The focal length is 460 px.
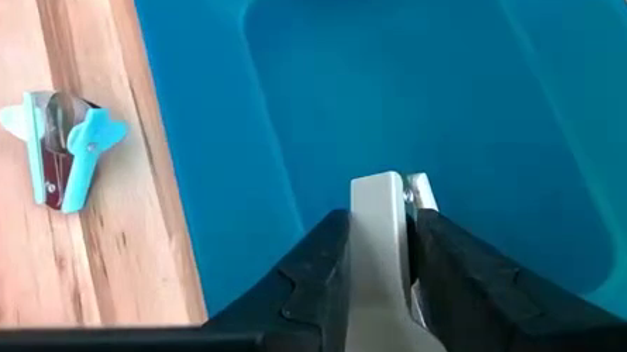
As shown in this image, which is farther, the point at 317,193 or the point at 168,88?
the point at 317,193

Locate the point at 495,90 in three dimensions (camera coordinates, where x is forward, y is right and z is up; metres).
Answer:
(0.170, 0.070, 0.033)

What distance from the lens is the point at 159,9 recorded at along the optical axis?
156 mm

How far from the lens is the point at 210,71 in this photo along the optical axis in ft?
0.57

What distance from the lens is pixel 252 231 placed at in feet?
0.52

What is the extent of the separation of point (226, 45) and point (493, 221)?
0.13m

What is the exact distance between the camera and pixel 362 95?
0.19m

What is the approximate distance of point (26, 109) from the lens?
0.22 metres

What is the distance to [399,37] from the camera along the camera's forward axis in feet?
0.61

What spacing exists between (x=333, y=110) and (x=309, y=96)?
0.042 ft

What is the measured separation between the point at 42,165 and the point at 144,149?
0.05 metres

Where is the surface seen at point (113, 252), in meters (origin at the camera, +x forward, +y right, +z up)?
(0.220, -0.092, -0.035)

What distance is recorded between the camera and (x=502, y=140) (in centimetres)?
16.8

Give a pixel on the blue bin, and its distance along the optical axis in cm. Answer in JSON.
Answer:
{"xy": [450, 79], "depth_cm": 17.7}

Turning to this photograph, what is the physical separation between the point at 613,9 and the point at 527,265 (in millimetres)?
93

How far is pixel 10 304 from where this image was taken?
0.24 metres

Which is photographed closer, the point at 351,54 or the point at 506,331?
the point at 506,331

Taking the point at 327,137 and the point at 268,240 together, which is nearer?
the point at 268,240

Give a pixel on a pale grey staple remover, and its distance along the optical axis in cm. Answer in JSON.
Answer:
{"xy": [379, 240], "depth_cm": 9.8}
